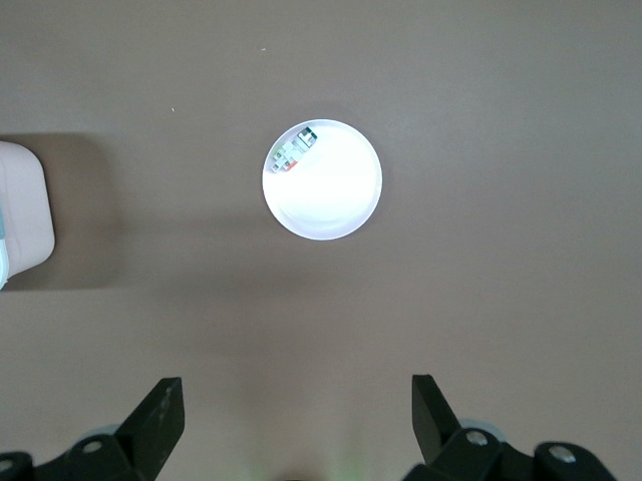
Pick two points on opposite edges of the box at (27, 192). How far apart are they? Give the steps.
True size ≈ 18.5 cm
Endpoints: (27, 148), (27, 269)
Size in the image = 269 − 148 = 121 px
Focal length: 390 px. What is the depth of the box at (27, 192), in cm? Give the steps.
Depth = focal length × true size ÷ size in the image = 390 × 18.5 ÷ 121 = 59.6 cm
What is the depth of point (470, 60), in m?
0.574
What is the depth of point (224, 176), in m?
0.617
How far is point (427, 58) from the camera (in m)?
0.575
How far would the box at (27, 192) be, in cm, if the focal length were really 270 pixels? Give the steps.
Depth = focal length × true size ÷ size in the image = 270 × 18.5 ÷ 121 = 41.3 cm
